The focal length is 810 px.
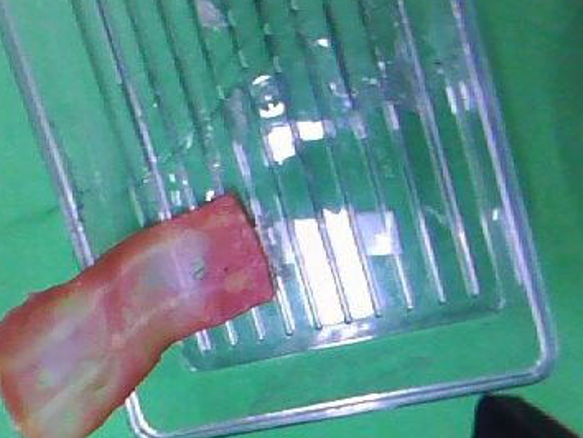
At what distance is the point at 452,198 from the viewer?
281mm

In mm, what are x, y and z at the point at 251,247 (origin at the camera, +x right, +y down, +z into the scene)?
(-14, 10, 289)

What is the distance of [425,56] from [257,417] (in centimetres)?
12.9

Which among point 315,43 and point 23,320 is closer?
point 23,320

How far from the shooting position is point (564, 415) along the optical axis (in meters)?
0.290

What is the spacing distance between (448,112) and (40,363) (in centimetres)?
15.3

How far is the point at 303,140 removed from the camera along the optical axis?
11.20 inches

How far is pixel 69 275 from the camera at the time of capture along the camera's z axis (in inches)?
12.08

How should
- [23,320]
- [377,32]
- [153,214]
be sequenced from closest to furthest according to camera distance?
1. [23,320]
2. [377,32]
3. [153,214]

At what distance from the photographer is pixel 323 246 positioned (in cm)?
28.9

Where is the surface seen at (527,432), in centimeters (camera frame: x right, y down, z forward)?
(3.0, 2.7, 10.7)

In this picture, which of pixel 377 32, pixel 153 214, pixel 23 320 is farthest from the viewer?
pixel 153 214

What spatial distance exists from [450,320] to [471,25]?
0.325 feet

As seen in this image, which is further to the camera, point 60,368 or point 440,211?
point 440,211

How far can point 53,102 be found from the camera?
0.975 ft

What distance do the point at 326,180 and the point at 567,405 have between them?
0.113m

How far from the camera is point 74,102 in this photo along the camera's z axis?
0.969ft

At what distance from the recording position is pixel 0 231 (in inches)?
12.13

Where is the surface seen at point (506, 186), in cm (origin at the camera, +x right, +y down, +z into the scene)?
(7.0, -1.0, 27.8)

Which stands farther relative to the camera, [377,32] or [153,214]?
[153,214]

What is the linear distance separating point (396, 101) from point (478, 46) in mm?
30

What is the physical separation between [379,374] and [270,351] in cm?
4.0

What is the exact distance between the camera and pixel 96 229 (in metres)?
0.264
